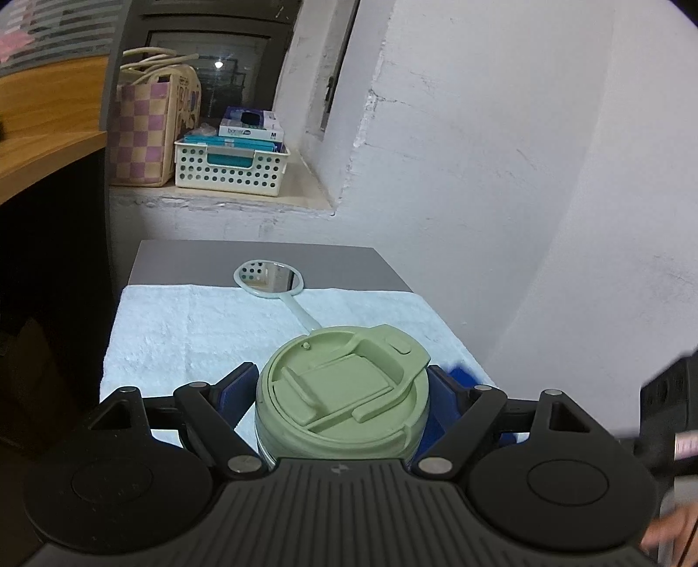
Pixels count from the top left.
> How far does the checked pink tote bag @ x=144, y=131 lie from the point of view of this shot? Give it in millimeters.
I'd estimate 432mm.
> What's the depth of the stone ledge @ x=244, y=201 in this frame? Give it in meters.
About 0.532m.
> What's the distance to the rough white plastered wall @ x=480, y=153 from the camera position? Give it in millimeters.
Maybe 566mm.
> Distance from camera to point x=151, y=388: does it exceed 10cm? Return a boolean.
true
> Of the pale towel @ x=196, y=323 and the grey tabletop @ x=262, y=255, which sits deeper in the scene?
The grey tabletop lies farther out.
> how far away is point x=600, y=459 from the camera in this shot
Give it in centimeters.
About 5.0cm from the camera.
